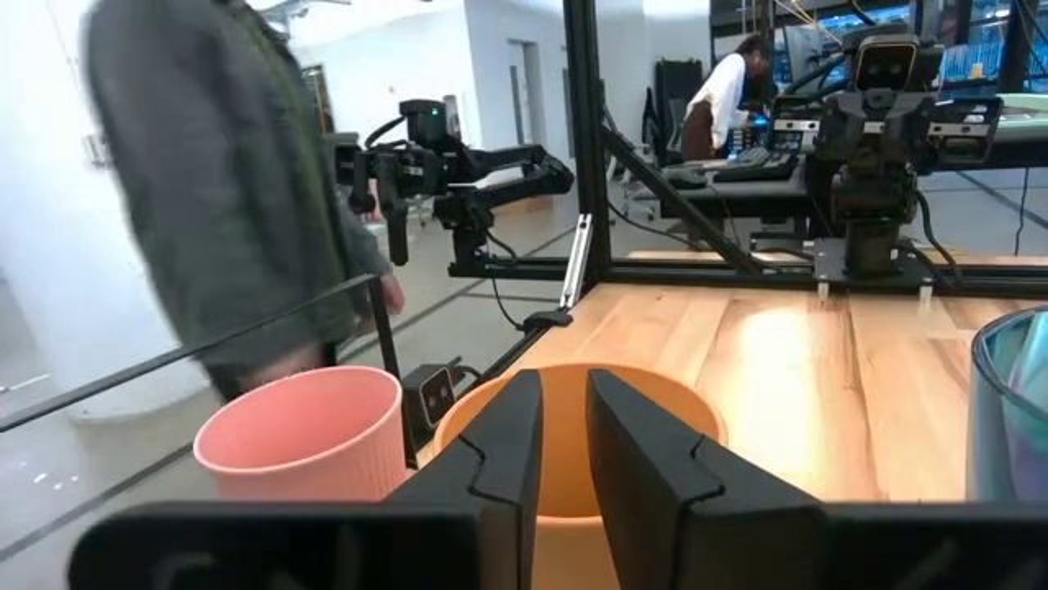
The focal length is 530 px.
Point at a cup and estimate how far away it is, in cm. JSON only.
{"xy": [300, 443], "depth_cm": 24.6}
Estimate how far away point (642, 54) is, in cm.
433.2
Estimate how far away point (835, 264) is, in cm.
71.0
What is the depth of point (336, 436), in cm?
25.1
